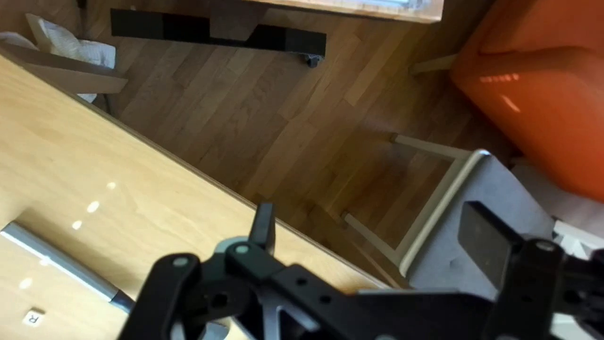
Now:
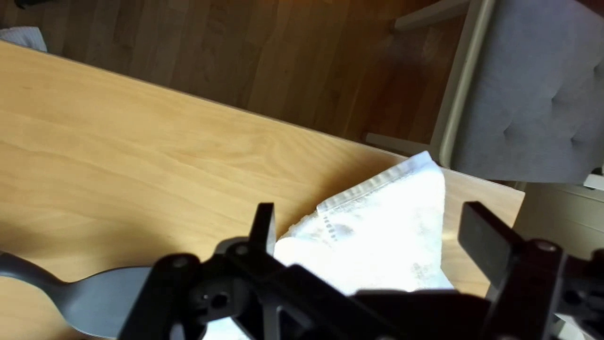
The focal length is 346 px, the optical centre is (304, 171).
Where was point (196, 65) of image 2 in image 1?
[231, 117]
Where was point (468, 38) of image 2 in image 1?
[446, 187]
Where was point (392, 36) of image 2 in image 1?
[390, 145]
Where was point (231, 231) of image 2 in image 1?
hidden
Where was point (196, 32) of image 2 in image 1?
[241, 93]
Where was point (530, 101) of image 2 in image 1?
hidden
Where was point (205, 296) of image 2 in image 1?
on the gripper
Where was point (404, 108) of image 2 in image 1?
[382, 202]
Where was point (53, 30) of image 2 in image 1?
[125, 53]
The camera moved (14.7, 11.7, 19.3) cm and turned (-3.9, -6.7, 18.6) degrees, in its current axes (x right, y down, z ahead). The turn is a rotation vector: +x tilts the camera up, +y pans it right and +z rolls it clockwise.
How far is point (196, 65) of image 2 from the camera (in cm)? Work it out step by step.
In image 1: (231, 117)
Lens distortion: small
Corrected for the turn = (231, 117) rotated by (3.9, 6.7, -18.6) degrees = (254, 114)
Disparity in x = 254 - 196 = 58 px
Pixels from centre = 254 - 304 = -50 px
Depth = (focal length * move right - pixels from centre * move ahead) / disparity = (346 * 14.7 - (-50) * 19.3) / 58 = (5086.2 - (-965)) / 58 = 6051.2 / 58 = 104.3 cm
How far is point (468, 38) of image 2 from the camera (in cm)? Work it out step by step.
In image 1: (446, 187)
Lens distortion: small
Corrected for the turn = (446, 187) rotated by (3.9, 6.7, -18.6) degrees = (489, 108)
Disparity in y = 108 - 38 = 70 px
Pixels from centre = 108 - 171 = -63 px
Depth = (focal length * move down - pixels from centre * move ahead) / disparity = (346 * 11.7 - (-63) * 19.3) / 70 = (4048.2 - (-1215.9)) / 70 = 5264.1 / 70 = 75.2 cm
